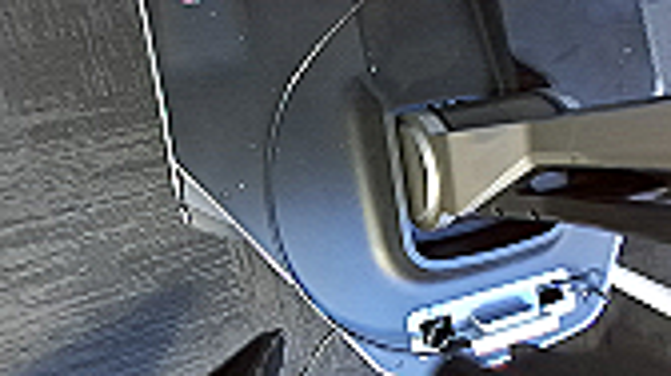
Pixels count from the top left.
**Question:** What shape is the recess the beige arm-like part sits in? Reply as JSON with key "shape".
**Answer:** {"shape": "rounded rectangle"}

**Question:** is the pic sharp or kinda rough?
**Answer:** rough, blurry and over-sharpened

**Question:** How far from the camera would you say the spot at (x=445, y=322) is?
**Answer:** Approximately 416 millimetres

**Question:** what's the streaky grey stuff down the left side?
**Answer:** a wood-grain-like surface

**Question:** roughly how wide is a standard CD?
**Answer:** A standard CD is 12 cm across.

